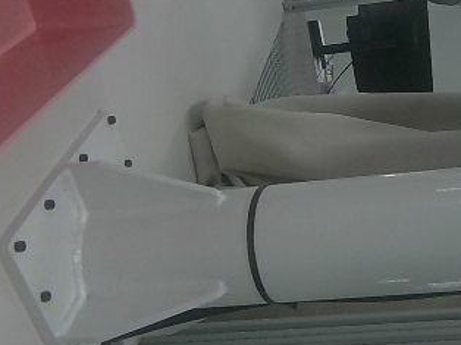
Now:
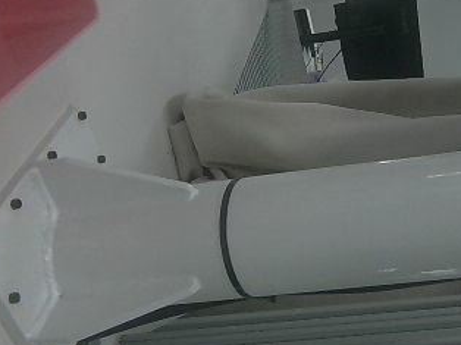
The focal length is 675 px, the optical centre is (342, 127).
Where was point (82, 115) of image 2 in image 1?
[112, 119]
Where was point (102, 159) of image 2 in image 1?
[128, 163]
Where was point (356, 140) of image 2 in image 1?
[373, 151]
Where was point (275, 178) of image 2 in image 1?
[301, 186]
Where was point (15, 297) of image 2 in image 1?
[46, 295]
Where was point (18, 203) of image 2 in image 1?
[51, 204]
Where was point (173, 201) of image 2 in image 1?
[202, 206]
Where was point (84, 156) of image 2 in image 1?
[113, 160]
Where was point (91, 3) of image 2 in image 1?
[129, 10]
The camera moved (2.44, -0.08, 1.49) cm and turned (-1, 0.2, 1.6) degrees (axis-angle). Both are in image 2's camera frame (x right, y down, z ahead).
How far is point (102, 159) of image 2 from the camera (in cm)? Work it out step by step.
Match in image 1: (128, 163)
Lens distortion: small
Without the rotation = (128, 163) rotated by (1, -0.2, -1.6) degrees = (127, 157)
Parallax in x = 127 − 102 = 25 px
Pixels from centre = 127 − 342 = -215 px
Depth = (focal length × move right − pixels from centre × move ahead) / parallax = (675 × 2.44 − (-215) × 1.49) / 25 = (1647 − (-320.35)) / 25 = 1967.35 / 25 = 78.7 cm
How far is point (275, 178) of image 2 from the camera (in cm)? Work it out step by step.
Match in image 1: (301, 186)
Lens distortion: small
Without the rotation = (301, 186) rotated by (1, -0.2, -1.6) degrees = (300, 175)
Parallax in x = 300 − 275 = 25 px
Pixels from centre = 300 − 342 = -42 px
Depth = (focal length × move right − pixels from centre × move ahead) / parallax = (675 × 2.44 − (-42) × 1.49) / 25 = (1647 − (-62.58)) / 25 = 1709.58 / 25 = 68.4 cm
